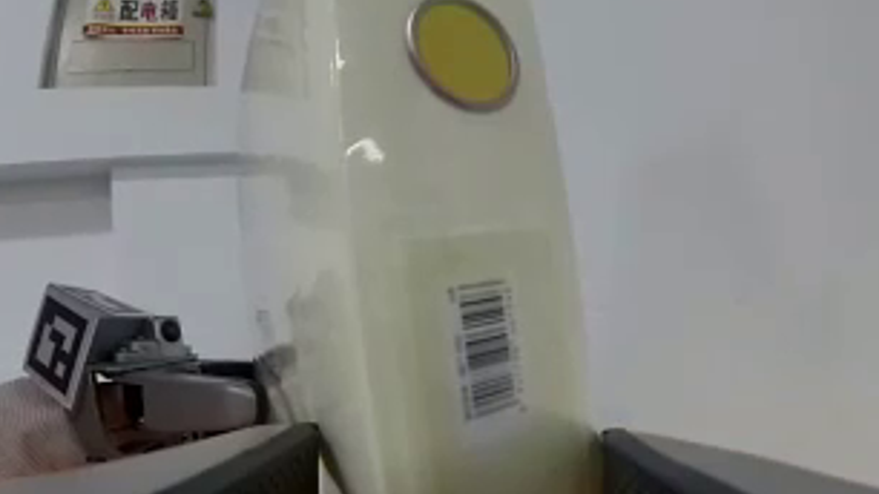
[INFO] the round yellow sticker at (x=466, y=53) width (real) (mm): 27
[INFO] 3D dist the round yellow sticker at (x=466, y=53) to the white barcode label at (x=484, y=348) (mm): 60
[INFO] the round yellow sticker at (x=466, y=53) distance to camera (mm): 88
